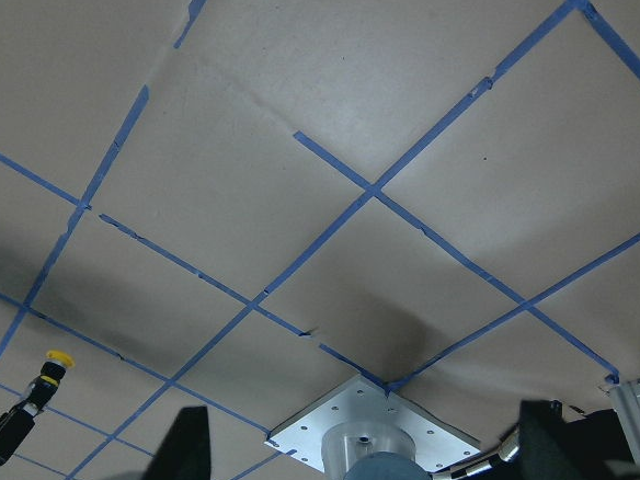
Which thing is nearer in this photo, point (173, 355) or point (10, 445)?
point (10, 445)

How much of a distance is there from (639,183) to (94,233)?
596 mm

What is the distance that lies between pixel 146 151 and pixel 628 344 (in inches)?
24.07

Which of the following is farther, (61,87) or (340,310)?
(340,310)

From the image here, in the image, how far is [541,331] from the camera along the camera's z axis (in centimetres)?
62.6

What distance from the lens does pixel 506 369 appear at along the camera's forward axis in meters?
0.677

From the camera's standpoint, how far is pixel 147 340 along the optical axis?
73.2 centimetres

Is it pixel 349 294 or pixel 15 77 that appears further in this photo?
pixel 349 294

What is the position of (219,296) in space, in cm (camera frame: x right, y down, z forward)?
(-12.9, 7.3, 65.6)

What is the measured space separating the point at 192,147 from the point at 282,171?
95mm

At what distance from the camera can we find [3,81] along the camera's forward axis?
502 mm

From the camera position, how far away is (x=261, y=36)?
44.3 cm

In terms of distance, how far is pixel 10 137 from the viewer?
1.782 feet

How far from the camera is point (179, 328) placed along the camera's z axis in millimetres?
706

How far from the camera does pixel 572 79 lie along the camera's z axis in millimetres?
436

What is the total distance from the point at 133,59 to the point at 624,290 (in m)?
0.575

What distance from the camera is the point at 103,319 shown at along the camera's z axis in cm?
71.4

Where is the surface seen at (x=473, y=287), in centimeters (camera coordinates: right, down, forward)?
(18.0, 5.6, 59.4)

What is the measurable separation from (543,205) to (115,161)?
449mm

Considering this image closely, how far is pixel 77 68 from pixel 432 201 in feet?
1.219

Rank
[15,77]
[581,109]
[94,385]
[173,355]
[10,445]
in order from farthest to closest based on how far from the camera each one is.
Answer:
[94,385]
[173,355]
[10,445]
[15,77]
[581,109]

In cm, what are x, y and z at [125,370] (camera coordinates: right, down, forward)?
(-29.9, 20.1, 78.6)

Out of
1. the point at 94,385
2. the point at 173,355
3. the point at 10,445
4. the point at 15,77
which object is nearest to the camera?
the point at 15,77
